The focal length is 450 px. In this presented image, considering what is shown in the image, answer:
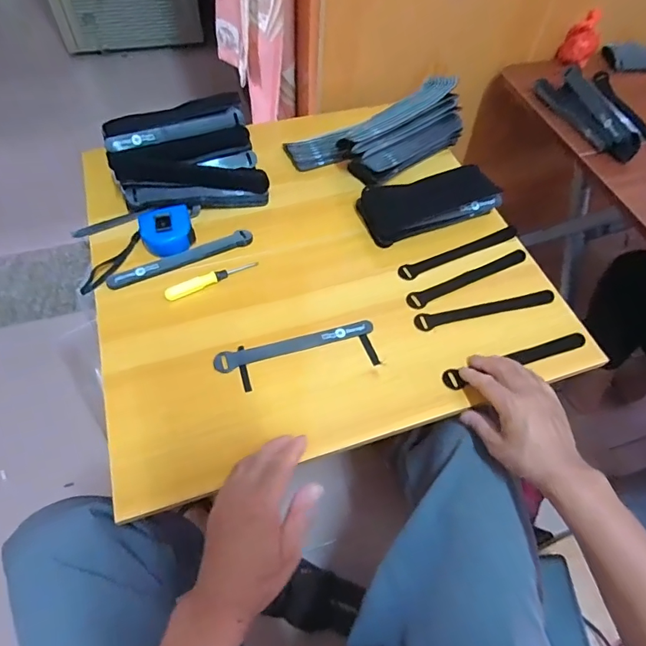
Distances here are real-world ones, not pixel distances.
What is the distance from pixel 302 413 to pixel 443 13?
0.738 metres

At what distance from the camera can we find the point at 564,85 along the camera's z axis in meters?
0.794

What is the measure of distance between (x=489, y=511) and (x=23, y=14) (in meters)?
2.292

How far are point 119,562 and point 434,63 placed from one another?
91.9 cm

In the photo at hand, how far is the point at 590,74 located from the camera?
0.861m

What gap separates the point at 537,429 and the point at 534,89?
0.668 metres

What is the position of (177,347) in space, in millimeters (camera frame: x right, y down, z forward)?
(-174, 29, 535)

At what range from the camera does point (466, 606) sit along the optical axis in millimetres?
469

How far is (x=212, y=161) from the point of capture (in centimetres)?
66.3

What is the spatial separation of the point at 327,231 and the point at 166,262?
0.231 metres

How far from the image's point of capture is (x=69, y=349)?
0.991 metres

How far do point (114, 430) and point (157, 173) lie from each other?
1.206ft

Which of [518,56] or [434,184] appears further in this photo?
[518,56]

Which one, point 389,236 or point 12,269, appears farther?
point 12,269

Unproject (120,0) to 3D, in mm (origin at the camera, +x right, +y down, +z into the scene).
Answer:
(-716, -1139, 1587)

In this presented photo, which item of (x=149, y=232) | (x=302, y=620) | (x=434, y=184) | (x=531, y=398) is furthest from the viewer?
(x=302, y=620)

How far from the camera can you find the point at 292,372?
1.775ft

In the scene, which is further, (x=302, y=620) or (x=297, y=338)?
(x=302, y=620)

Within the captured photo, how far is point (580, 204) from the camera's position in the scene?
2.868ft

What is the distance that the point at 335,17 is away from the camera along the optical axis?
0.755m

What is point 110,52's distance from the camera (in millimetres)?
1798

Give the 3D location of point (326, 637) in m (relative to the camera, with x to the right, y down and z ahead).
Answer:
(0.006, 0.543, 0.775)

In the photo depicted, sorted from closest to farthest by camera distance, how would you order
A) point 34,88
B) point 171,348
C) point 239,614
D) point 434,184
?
point 239,614, point 171,348, point 434,184, point 34,88
